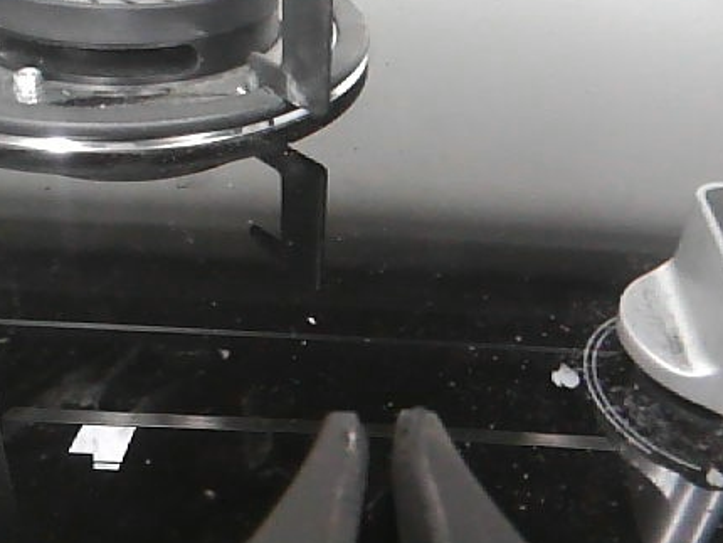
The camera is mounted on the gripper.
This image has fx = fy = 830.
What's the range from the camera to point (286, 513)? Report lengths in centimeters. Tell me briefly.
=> Point (286, 513) lies at roughly 8.1 cm from the camera.
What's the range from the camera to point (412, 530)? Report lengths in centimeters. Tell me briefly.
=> The z-distance from the camera to point (412, 530) is 8.6 cm.
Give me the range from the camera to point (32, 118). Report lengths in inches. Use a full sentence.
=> Relative to the camera, point (32, 118) sits at a depth of 9.7 in.
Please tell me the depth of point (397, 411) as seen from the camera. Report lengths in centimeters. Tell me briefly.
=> The depth of point (397, 411) is 17.4 cm.
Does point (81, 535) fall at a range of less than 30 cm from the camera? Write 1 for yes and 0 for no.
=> 1
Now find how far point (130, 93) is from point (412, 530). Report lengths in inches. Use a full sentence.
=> In the real scene, point (412, 530) and point (130, 93) are separated by 8.5 in, point to point.
